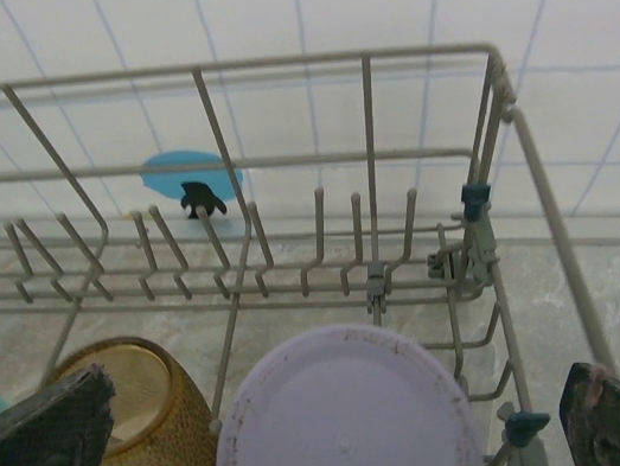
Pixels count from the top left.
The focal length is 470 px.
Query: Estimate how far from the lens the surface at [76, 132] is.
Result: 0.369 metres
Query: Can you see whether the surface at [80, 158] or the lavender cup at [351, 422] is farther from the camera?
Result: the surface at [80, 158]
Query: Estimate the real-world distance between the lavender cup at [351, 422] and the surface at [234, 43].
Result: 0.257 metres
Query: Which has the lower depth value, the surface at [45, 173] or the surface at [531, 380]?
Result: the surface at [531, 380]
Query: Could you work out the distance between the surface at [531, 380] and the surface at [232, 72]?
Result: 0.273 metres
